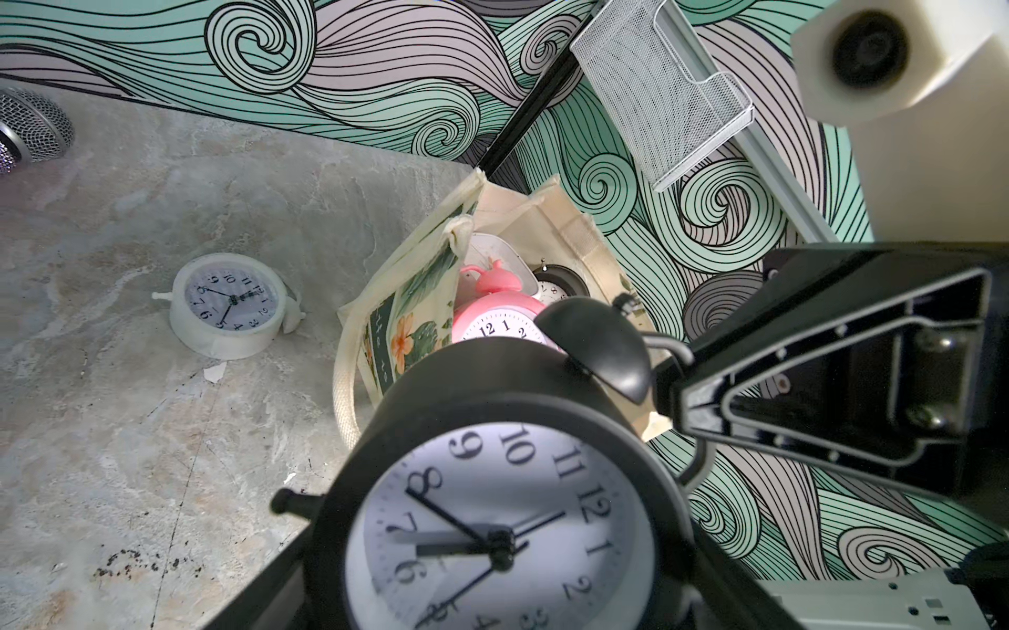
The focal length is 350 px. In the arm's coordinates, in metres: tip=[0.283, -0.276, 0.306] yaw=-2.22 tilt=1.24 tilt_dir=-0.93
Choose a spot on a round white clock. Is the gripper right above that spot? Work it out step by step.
Round white clock: pixel (229, 305)
Spot straight below the gripper: (498, 521)
Offset right in the picture ≈ -0.108 m
Offset up in the picture ≈ 0.193 m
Picture right, in the arm's axes = (cos(yaw), sin(yaw)) = (cos(-2.22), sin(-2.22)) = (-0.605, -0.797)
Picture up, in the arm's axes = (-sin(yaw), cos(yaw)) = (0.797, -0.605)
Move = offset right × picture right + offset up × picture up = -0.108 × (-0.605, -0.797) + 0.193 × (0.797, -0.605) = (0.219, -0.031) m
Goal = tip + move = (0.283, -0.276) + (0.219, -0.031) = (0.502, -0.307) m
Length of the move = √(0.219² + (-0.031)²) = 0.221 m
Lined up (within 0.02 m)? 0.221 ≥ 0.02, so no
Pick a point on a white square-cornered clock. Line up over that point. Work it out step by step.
White square-cornered clock: pixel (494, 248)
Spot straight below the gripper: (498, 521)
Offset right in the picture ≈ 0.077 m
Offset up in the picture ≈ 0.251 m
Picture right, in the arm's axes = (cos(yaw), sin(yaw)) = (cos(-2.22), sin(-2.22)) = (-0.605, -0.797)
Picture up, in the arm's axes = (-sin(yaw), cos(yaw)) = (0.797, -0.605)
Move = offset right × picture right + offset up × picture up = 0.077 × (-0.605, -0.797) + 0.251 × (0.797, -0.605) = (0.153, -0.213) m
Goal = tip + move = (0.283, -0.276) + (0.153, -0.213) = (0.436, -0.489) m
Length of the move = √(0.153² + (-0.213)²) = 0.262 m
Lined up to begin with (within 0.02 m)? 0.262 ≥ 0.02, so no
